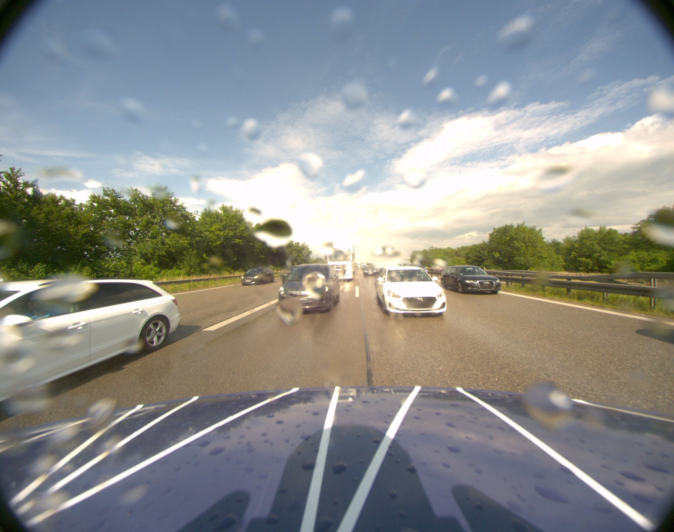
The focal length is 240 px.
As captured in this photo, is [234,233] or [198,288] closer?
[198,288]

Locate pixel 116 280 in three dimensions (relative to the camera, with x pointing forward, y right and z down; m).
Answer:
(15.38, -14.44, 0.78)

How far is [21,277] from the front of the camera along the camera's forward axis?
1088cm

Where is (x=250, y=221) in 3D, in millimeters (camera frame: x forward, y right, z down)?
(32975, -12311, -6601)

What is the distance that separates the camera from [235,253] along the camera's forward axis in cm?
3385

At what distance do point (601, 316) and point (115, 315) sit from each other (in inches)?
461

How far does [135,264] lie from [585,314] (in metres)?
24.6

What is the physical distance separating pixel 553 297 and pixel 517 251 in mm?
50710

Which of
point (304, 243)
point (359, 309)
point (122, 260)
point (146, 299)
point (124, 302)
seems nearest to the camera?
point (124, 302)

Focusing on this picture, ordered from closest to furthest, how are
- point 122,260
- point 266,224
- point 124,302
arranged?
point 124,302, point 122,260, point 266,224

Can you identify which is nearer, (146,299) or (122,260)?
(146,299)

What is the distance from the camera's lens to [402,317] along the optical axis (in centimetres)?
730

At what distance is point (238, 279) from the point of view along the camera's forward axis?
25.2 meters

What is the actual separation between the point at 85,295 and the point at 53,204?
19.4 metres

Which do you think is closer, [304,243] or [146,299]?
[146,299]

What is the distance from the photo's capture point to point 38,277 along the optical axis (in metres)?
11.7

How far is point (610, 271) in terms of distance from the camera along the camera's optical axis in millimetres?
31948

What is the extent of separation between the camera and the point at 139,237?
2056 centimetres

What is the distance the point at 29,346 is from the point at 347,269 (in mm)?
21719

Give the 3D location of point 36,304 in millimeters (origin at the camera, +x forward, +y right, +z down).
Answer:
(2947, -3753, 442)

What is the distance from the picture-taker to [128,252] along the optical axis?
21.2m

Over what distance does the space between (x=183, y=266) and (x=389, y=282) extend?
20813 mm

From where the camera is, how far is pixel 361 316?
25.7ft
